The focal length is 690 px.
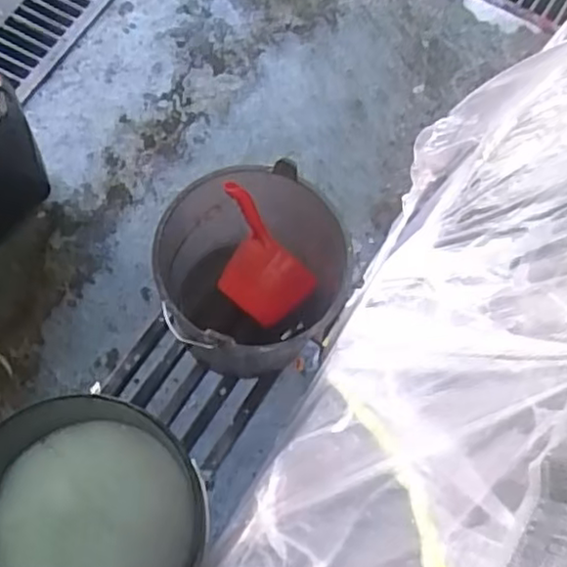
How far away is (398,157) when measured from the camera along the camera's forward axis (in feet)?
7.546

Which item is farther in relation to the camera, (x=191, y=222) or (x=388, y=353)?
(x=191, y=222)

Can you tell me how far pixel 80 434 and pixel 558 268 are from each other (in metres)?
0.686

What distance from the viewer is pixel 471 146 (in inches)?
46.03

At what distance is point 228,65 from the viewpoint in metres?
2.302

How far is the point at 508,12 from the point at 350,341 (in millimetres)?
2096

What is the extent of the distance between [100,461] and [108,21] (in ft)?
6.003

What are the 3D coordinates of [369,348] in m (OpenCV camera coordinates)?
(0.109, 0.083, 0.891)

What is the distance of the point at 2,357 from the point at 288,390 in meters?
0.808

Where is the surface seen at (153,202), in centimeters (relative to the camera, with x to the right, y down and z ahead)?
(-40.2, -25.0, 210.2)

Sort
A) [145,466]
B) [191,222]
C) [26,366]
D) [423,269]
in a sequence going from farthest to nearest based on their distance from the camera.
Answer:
[26,366] → [191,222] → [145,466] → [423,269]

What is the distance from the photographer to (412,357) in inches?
31.85

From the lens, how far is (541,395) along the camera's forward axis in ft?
1.987

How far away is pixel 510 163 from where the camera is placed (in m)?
0.927

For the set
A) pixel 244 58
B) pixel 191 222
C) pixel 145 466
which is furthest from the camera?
pixel 244 58

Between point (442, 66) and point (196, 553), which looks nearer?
point (196, 553)

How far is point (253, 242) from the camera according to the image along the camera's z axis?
3.937 ft

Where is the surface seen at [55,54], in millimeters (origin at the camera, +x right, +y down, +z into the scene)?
(-772, -775, 2270)

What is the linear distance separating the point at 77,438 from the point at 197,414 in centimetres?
28.8

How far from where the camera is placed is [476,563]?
1.757ft

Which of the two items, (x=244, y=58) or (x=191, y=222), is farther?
(x=244, y=58)

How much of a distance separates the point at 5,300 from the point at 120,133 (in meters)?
0.635

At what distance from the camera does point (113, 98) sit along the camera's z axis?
224.6 cm
